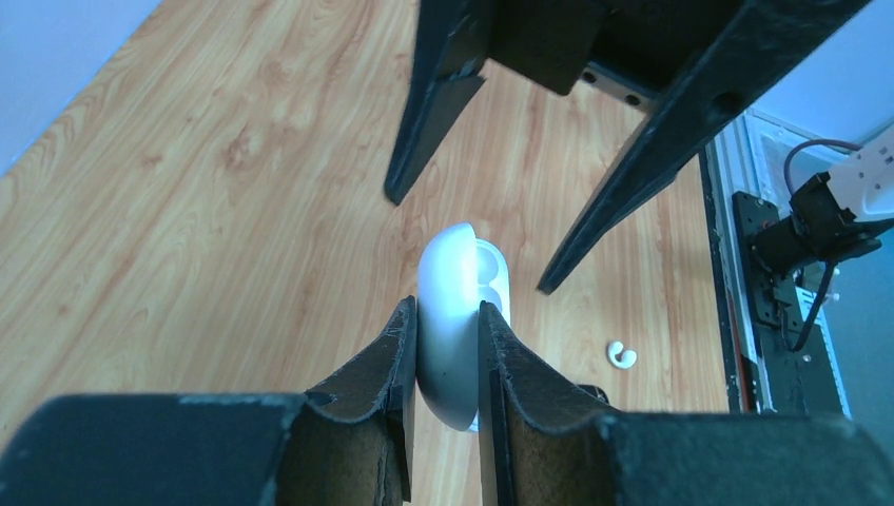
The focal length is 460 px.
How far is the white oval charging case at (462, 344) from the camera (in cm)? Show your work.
Real size ≈ 6.2 cm
Endpoints: (462, 429), (464, 223)
Size in pixels = sqrt((464 - 462)^2 + (429 - 223)^2) = 206 px
Depth = focal length * real size / size in pixels = 460 * 6.2 / 206 = 13.8 cm
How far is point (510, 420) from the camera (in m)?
0.07
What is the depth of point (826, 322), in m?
0.57
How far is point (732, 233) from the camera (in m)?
0.60
